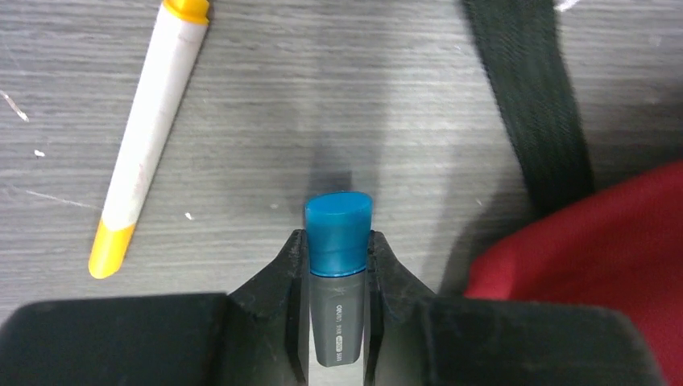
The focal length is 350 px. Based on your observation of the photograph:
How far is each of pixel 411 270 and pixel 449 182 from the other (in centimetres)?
5.4

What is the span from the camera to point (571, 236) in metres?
0.14

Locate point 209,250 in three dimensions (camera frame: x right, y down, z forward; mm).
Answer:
(-61, 25, 160)

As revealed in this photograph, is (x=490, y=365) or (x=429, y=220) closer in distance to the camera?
(x=490, y=365)

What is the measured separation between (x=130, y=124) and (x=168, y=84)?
2.2 centimetres

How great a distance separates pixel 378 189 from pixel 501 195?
2.27 inches

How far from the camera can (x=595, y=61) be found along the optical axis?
0.13 meters

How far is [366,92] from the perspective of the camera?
0.414 ft

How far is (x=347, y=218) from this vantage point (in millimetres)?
128

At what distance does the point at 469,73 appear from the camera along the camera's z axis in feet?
0.41

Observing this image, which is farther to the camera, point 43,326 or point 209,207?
point 209,207

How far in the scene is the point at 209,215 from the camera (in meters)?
0.15

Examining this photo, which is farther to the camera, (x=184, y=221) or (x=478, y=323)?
(x=184, y=221)

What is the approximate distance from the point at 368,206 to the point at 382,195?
0.02 metres

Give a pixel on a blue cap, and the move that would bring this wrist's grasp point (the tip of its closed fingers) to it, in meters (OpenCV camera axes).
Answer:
[337, 233], offset (0.001, -0.004, -0.020)

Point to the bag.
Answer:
[612,241]

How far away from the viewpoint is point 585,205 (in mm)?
137

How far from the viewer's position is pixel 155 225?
15.0cm

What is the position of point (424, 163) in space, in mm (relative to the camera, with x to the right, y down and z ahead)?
(35, -13, 145)
